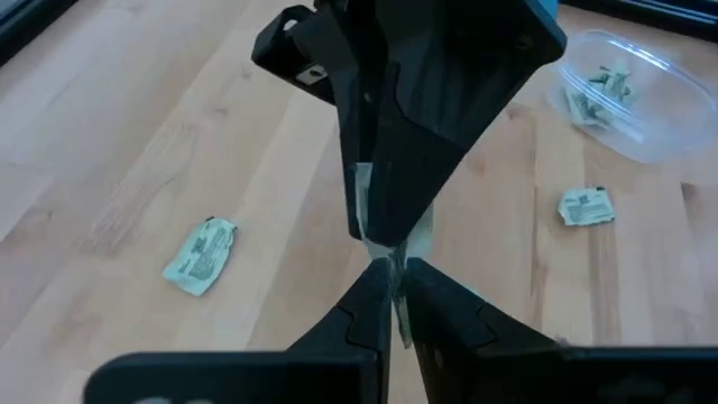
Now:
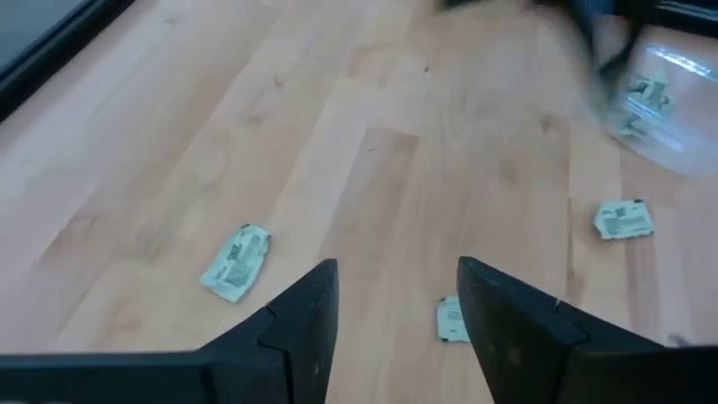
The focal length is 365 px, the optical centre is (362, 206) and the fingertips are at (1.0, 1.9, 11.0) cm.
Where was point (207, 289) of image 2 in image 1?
[170, 283]
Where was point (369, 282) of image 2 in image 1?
[339, 271]
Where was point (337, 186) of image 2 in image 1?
[305, 178]
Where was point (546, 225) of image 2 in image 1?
[513, 213]
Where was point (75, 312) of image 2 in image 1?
[31, 309]
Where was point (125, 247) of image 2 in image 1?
[83, 242]
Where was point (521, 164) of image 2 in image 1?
[489, 155]
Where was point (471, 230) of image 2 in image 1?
[442, 220]
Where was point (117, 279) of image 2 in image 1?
[76, 275]
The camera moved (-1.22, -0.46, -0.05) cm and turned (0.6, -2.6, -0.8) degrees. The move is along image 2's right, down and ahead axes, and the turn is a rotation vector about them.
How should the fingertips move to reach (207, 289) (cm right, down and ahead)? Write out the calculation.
Match in image 1: (170, 283)
Lens distortion: small
Without the rotation = (170, 283) rotated by (-0.6, 2.6, 0.8) degrees = (189, 283)
Disparity in x = 189 - 207 = -18 px
Pixels from centre = 189 - 362 = -173 px
Depth = (focal length * move right - pixels from centre * move ahead) / disparity = (365 * (-1.22) - (-173) * (-0.05)) / (-18) = (-445.3 - 8.65) / (-18) = -453.95 / (-18) = 25.2 cm
Right of the camera = (x - centre x) * depth / focal length = (207 - 362) * 25.2 / 365 = -10.7 cm
Down from the camera = (y - centre y) * depth / focal length = (289 - 206) * 25.2 / 365 = 5.7 cm
Offset = (right, down, depth) - fingertips = (-10.7, 5.7, 25.2) - (1.0, 1.9, 11.0) = (-11.7, 3.8, 14.2) cm
Between the fingers? no
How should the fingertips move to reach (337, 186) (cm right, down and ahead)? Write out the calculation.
Match in image 1: (305, 178)
Lens distortion: small
Without the rotation = (305, 178) rotated by (-0.6, 2.6, 0.8) degrees = (322, 181)
Disparity in x = 322 - 337 = -15 px
Pixels from centre = 322 - 362 = -40 px
Depth = (focal length * move right - pixels from centre * move ahead) / disparity = (365 * (-1.22) - (-40) * (-0.05)) / (-15) = (-445.3 - 2) / (-15) = -447.3 / (-15) = 29.8 cm
Right of the camera = (x - centre x) * depth / focal length = (337 - 362) * 29.8 / 365 = -2.0 cm
Down from the camera = (y - centre y) * depth / focal length = (186 - 206) * 29.8 / 365 = -1.6 cm
Offset = (right, down, depth) - fingertips = (-2.0, -1.6, 29.8) - (1.0, 1.9, 11.0) = (-3.0, -3.5, 18.8) cm
Between the fingers? no
